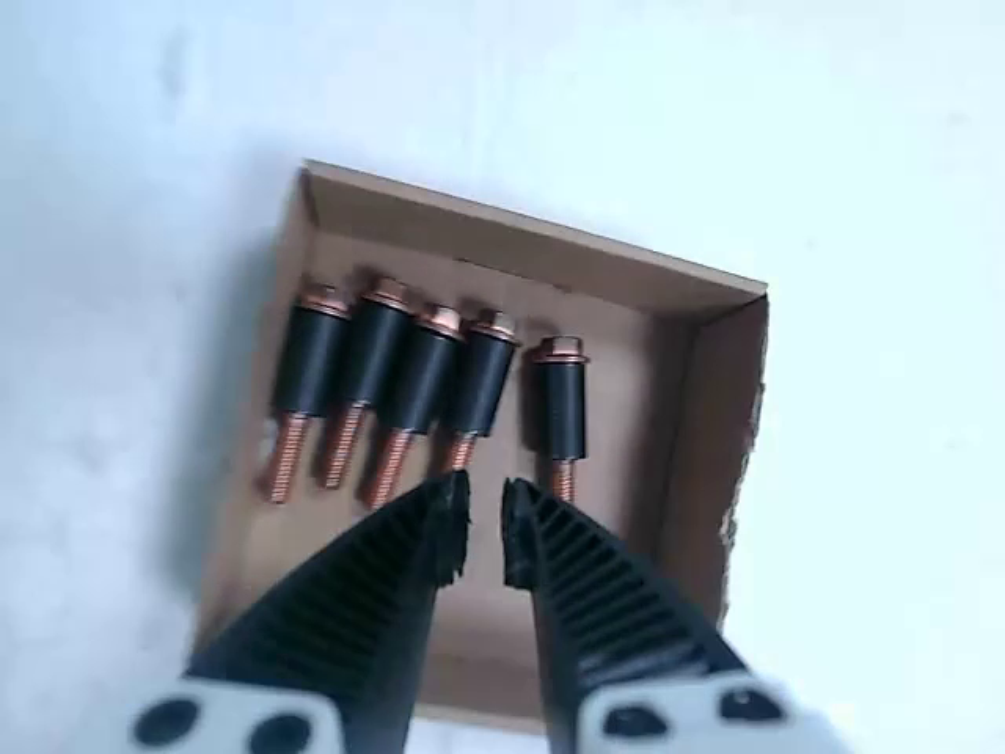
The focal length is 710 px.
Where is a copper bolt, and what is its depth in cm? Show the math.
Location: (277, 479)
Edges: (272, 501), (296, 413)
Size in the image = √((296 - 272)² + (501 - 413)²) = 91 px
Actual size ≈ 3.1 cm
Depth = focal length × actual size / size in the image = 710 × 3.1 / 91 = 24.2 cm
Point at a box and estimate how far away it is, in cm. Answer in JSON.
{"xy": [671, 329], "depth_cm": 26.6}
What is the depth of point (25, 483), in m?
0.226
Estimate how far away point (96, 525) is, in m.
0.229
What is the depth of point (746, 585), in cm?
26.9
